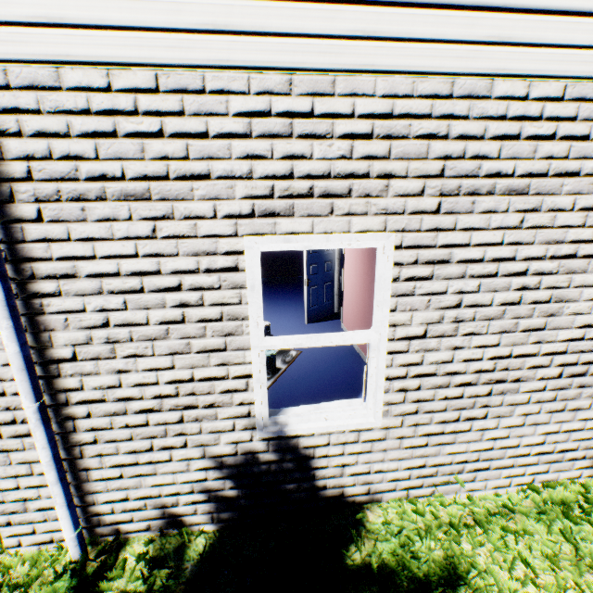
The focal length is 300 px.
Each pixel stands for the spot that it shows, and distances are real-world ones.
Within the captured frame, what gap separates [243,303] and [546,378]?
8.74 feet

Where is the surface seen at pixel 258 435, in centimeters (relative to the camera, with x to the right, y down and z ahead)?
(-31, 112, 238)

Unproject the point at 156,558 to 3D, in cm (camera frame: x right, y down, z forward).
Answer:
(-109, 203, 229)

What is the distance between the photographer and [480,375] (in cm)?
248

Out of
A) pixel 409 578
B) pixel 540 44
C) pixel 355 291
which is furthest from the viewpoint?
pixel 355 291

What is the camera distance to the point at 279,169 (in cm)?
188

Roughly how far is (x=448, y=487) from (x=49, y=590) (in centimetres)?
334

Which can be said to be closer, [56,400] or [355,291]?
[56,400]

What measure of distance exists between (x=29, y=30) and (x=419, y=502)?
14.1 ft

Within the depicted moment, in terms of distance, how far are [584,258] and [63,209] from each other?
12.1 ft

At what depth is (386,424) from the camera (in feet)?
8.24

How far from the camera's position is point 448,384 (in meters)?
2.47

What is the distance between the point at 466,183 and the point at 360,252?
3.49m

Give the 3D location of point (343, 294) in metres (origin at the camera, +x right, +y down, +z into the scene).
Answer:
(1.09, -0.05, 6.91)

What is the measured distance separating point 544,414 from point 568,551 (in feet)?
3.37

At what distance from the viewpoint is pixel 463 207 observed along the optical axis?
6.81ft

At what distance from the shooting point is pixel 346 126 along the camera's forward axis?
1852mm

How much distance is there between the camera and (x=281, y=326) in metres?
7.30

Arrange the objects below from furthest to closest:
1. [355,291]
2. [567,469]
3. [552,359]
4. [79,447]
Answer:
1. [355,291]
2. [567,469]
3. [552,359]
4. [79,447]

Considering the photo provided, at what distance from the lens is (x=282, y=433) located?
240 centimetres

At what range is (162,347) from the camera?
83.0 inches

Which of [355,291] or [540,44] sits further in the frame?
[355,291]

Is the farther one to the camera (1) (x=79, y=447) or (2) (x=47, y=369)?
(1) (x=79, y=447)
